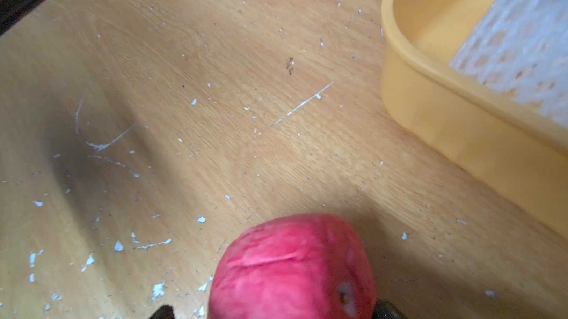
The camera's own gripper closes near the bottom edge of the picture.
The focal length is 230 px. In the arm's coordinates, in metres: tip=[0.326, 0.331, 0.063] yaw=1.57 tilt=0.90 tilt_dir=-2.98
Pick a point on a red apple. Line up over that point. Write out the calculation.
Red apple: at (292, 301)
Going straight down, the gripper lands at: (271, 315)
Error right in the picture ≈ 0.011 m
Error up in the picture ≈ 0.005 m
Picture right, in the arm's axes = (cos(yaw), sin(yaw)) = (cos(1.57), sin(1.57)) = (0.001, 1.000)
Picture up, in the arm's axes = (-sin(yaw), cos(yaw)) = (-1.000, 0.001)
Move = error right * picture right + error up * picture up = 0.011 * (0.001, 1.000) + 0.005 * (-1.000, 0.001) = (-0.005, 0.011) m
Target = tip + move = (0.326, 0.331) + (-0.005, 0.011) = (0.321, 0.342) m
Distance to move = sqrt((-0.005)^2 + 0.011^2) = 0.012 m
Lined up to begin with (within 0.02 m)? 0.012 < 0.02, so yes
